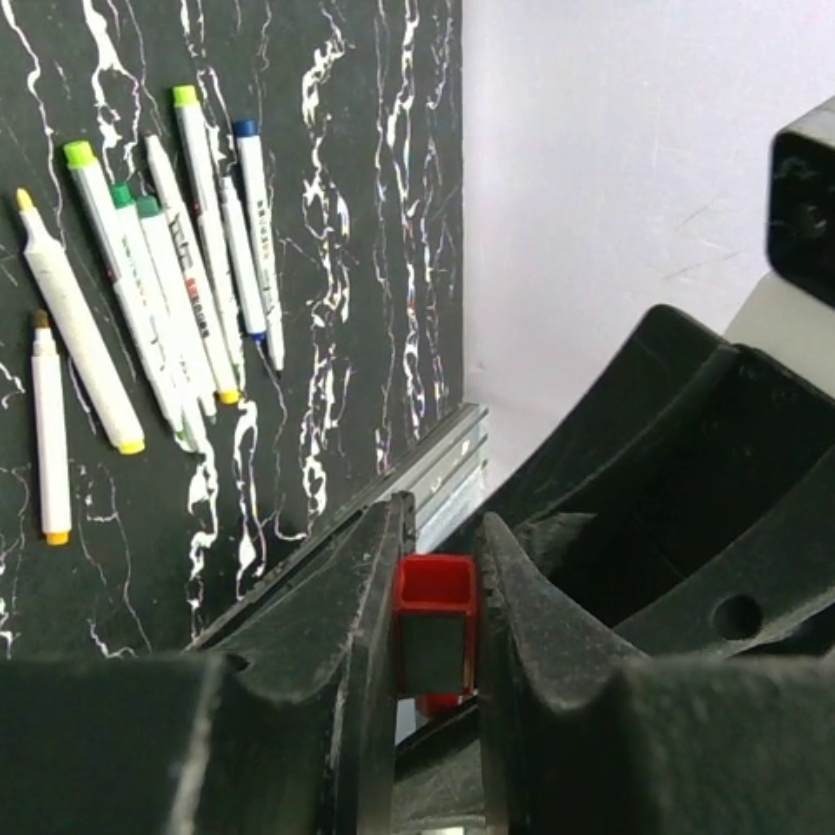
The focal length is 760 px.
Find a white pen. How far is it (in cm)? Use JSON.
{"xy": [53, 474], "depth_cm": 27.9}
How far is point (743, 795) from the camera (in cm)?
3.0
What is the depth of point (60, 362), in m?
0.285
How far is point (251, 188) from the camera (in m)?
0.370
